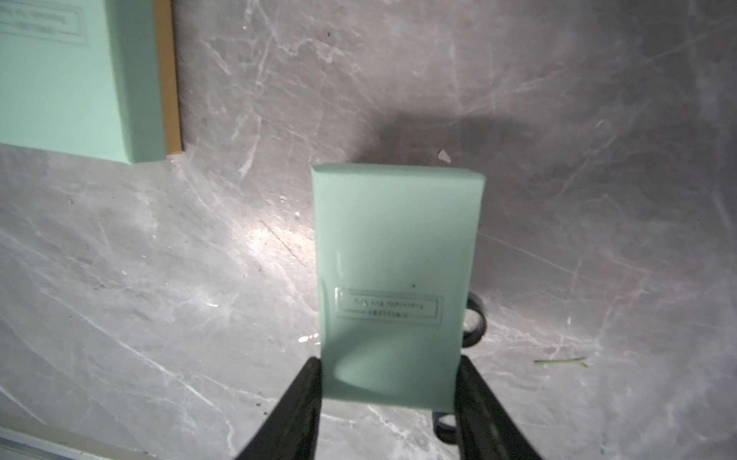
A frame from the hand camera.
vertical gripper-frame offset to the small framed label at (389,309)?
About 0.028 metres up.

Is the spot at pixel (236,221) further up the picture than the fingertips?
Yes.

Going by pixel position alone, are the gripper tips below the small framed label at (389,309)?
Yes.

